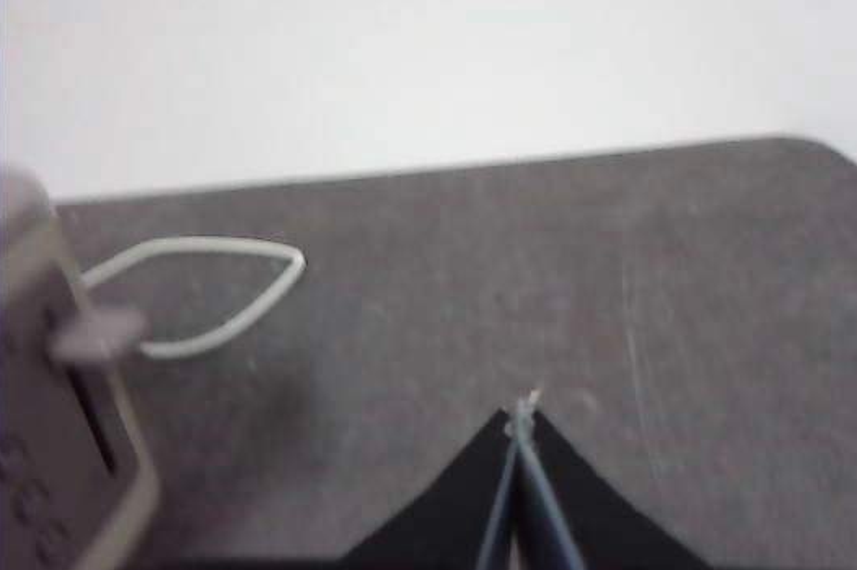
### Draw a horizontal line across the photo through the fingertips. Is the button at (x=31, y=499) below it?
yes

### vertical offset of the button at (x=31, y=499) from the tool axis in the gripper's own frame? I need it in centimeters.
8.9 down

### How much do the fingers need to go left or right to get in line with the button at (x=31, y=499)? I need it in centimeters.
17.1 to the left

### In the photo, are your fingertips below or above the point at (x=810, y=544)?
above

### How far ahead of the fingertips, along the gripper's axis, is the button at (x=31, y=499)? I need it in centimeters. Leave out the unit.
9.4

